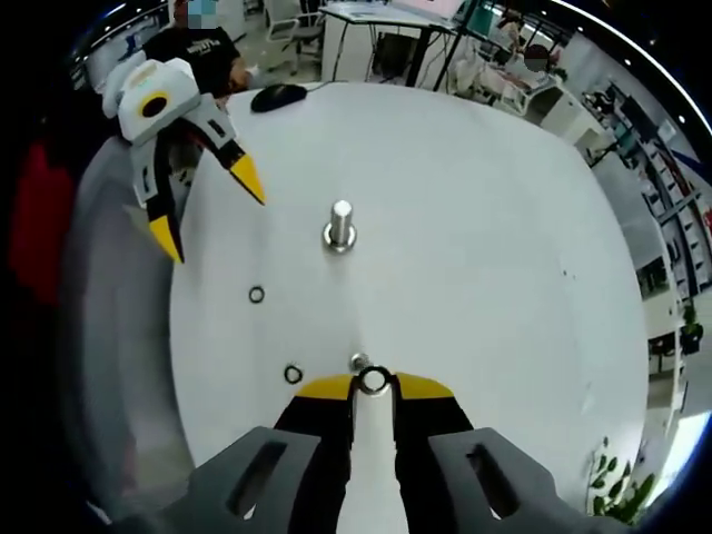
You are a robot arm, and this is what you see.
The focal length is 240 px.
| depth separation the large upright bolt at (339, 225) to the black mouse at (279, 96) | 110 millimeters |
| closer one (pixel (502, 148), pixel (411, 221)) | pixel (411, 221) |
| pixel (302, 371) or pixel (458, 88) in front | pixel (302, 371) |
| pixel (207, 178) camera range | 268 millimeters |
